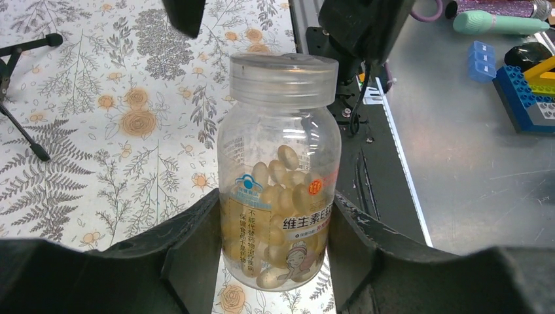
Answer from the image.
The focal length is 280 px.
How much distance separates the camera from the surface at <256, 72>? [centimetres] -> It's 8.7 centimetres away.
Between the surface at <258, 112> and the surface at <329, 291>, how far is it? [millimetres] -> The distance is about 292 millimetres.
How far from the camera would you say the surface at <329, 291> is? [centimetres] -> Somewhere near 32.4 centimetres.
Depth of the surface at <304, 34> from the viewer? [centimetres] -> It's about 50.1 centimetres away.
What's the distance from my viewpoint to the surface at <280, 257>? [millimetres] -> Depth: 112 millimetres.
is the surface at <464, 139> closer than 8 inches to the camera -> nope
